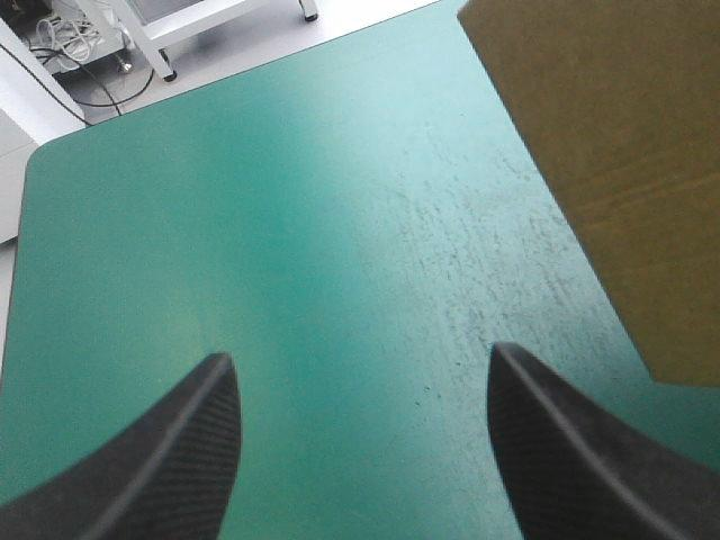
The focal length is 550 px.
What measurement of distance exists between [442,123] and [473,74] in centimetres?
7.0

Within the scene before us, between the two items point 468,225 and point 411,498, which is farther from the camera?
point 468,225

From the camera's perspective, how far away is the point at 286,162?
57.9 cm

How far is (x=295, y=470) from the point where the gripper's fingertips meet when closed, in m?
0.328

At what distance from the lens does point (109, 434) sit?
0.466 metres

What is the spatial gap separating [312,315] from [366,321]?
48 millimetres

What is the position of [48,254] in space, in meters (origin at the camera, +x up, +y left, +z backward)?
(-0.013, 0.322, -0.590)

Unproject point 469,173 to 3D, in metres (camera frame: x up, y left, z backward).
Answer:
(0.064, -0.106, -0.516)

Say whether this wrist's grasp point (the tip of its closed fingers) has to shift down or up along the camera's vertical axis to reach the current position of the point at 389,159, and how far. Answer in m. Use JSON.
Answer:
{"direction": "up", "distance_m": 0.114}

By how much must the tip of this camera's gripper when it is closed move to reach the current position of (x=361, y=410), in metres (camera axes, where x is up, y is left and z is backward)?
(-0.097, -0.003, -0.305)

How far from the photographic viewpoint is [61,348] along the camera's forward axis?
20.62 inches

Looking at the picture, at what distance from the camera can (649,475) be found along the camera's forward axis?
69 millimetres

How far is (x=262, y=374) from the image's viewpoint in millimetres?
460

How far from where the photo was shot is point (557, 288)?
0.438 meters

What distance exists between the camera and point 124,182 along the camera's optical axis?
0.621 metres

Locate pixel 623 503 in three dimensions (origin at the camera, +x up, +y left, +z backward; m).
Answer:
(-0.029, -0.030, -0.063)

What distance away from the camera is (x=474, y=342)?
1.416ft

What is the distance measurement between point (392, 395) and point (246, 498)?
13.0 cm

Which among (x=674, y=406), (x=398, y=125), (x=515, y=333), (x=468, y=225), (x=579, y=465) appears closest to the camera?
(x=579, y=465)

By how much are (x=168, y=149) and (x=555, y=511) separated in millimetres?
616

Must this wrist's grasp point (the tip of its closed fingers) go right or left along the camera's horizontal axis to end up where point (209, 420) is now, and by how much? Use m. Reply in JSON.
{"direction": "left", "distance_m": 0.027}

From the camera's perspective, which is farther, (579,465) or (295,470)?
(295,470)

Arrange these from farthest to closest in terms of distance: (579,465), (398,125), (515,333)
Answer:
(398,125) > (515,333) > (579,465)

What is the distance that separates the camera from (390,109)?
1.914ft

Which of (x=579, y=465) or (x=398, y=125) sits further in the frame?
(x=398, y=125)

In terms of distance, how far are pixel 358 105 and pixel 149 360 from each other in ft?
1.081

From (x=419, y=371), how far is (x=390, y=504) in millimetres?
95
